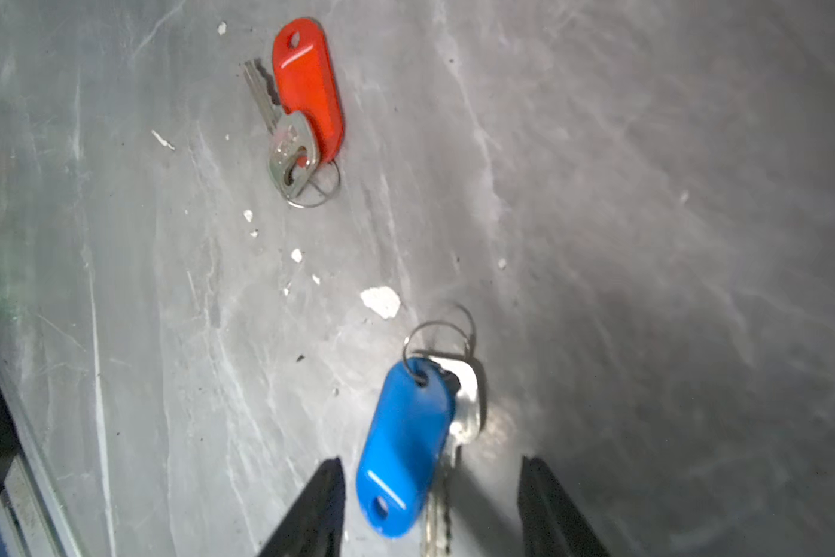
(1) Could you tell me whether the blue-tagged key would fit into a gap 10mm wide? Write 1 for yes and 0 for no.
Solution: 0
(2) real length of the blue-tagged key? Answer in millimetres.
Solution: 49mm
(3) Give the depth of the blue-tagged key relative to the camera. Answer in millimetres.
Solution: 106mm
